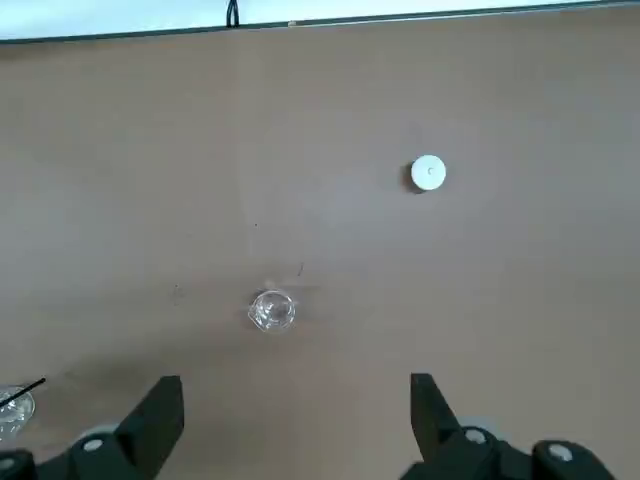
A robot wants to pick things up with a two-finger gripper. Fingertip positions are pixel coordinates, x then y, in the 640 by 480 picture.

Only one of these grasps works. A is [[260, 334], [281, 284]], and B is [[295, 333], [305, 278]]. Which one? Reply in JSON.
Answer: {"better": "A", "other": "slips"}

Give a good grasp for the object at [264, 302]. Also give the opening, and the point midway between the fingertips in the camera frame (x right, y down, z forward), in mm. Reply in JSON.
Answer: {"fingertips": [[250, 297], [297, 322]], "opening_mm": 83, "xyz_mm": [-73, 105, 598]}

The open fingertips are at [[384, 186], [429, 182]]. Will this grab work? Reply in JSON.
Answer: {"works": false, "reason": "finger_hits_object"}

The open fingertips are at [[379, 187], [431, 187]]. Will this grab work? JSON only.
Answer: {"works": false, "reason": "finger_hits_object"}

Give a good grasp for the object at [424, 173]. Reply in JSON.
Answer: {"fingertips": [[413, 154], [435, 194]]}

